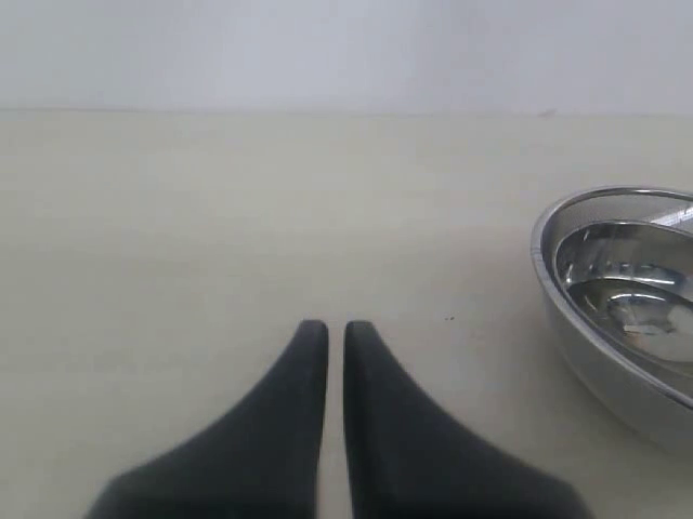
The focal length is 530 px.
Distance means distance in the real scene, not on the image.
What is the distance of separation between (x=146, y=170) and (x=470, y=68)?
1.317ft

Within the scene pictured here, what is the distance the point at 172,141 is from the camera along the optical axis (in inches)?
23.81

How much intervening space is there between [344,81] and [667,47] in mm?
393

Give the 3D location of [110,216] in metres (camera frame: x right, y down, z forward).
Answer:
(-0.206, -0.017, 0.473)

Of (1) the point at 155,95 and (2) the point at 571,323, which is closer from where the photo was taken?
(2) the point at 571,323

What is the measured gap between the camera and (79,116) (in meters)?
0.652

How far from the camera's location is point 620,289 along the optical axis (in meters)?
0.362

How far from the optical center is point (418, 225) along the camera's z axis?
0.479 meters

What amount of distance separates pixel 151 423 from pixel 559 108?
0.621 metres

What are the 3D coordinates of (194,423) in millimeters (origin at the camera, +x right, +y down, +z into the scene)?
(-85, 106, 304)

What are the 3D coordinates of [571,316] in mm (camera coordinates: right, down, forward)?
(109, 39, 258)

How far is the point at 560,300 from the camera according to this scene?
26.3 centimetres

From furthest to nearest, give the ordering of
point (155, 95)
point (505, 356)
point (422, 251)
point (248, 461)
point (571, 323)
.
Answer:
point (155, 95) → point (422, 251) → point (505, 356) → point (571, 323) → point (248, 461)

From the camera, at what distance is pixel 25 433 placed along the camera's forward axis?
0.295m

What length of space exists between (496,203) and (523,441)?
26.3 centimetres

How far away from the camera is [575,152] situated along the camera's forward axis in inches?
24.28

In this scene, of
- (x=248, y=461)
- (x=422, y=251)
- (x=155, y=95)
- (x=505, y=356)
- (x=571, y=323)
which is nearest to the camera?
(x=248, y=461)

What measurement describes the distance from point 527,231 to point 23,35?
1.950 ft

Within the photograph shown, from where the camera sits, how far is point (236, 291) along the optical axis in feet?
1.301

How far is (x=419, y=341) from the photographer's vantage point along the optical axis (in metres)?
0.360

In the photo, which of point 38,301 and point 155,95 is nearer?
point 38,301

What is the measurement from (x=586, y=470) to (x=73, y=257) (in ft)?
1.259

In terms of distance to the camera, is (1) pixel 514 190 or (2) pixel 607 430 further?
(1) pixel 514 190
